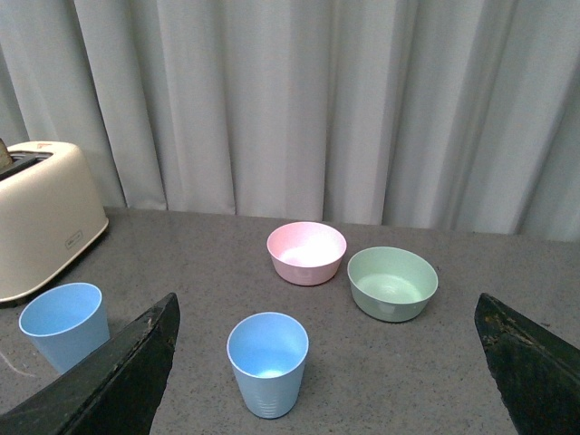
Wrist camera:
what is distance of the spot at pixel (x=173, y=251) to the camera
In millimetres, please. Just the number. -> 609
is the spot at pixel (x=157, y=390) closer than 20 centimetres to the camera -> yes
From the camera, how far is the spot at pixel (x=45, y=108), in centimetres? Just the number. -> 62.7
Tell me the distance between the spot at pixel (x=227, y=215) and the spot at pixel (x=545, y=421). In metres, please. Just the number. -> 0.669
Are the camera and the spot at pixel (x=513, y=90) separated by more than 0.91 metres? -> no
